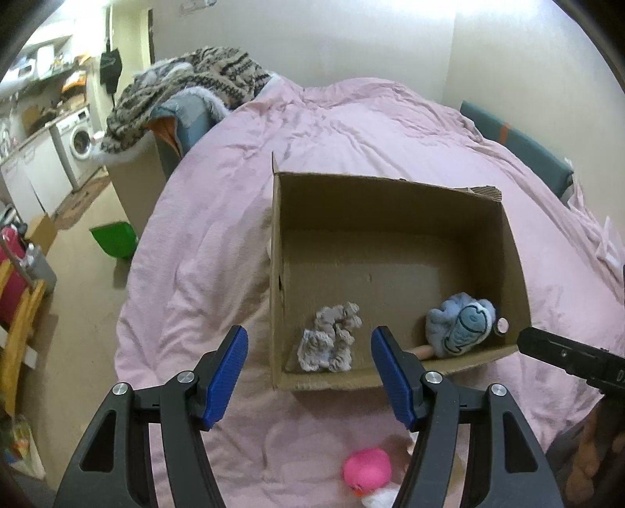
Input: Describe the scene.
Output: An open cardboard box sits on a pink-covered bed with a grey, bunched fabric item and a pale blue soft item inside. A bright pink toy lies on the cover in front of it, near a black gripper with blue pads. Behind the bed, a washing machine and white cabinets stand along the left side.
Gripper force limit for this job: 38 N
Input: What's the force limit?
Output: 38 N
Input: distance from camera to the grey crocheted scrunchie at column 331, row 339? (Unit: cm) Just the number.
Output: 23.3
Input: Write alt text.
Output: A two-fingered gripper with blue pads reaches toward an open cardboard box on a pink bed.
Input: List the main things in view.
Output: Open box, soft items, pink toy, bed, washing machine, gripper
